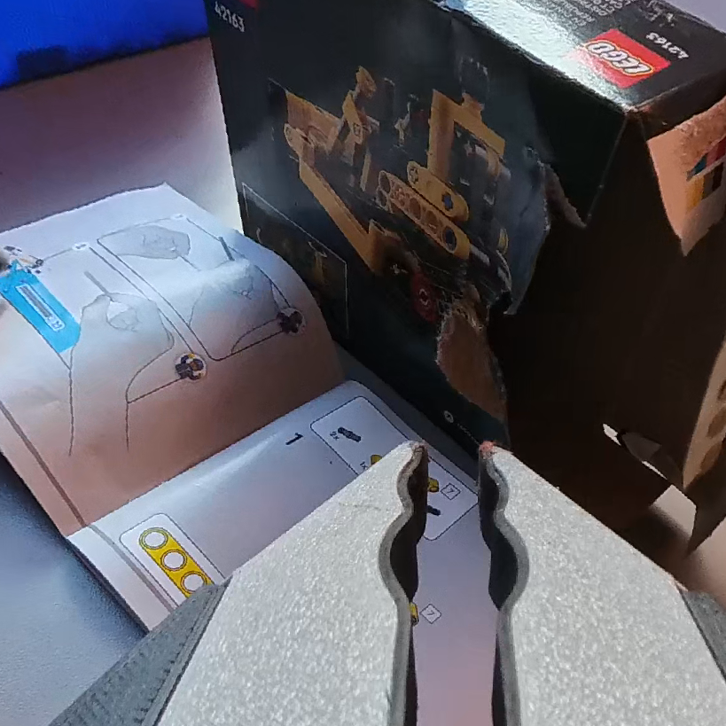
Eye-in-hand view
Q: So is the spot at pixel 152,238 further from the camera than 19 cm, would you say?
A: Yes.
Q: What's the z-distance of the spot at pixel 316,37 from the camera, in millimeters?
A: From where the picture was taken, the spot at pixel 316,37 is about 201 mm away.
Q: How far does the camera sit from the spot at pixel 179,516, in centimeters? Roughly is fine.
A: The depth of the spot at pixel 179,516 is 20 cm.
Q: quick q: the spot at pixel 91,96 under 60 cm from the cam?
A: Yes.
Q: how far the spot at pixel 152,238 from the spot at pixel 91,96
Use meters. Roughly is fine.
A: The spot at pixel 152,238 and the spot at pixel 91,96 are 0.15 m apart.
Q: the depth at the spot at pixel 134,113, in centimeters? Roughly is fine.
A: The estimated depth of the spot at pixel 134,113 from the camera is 37 cm.
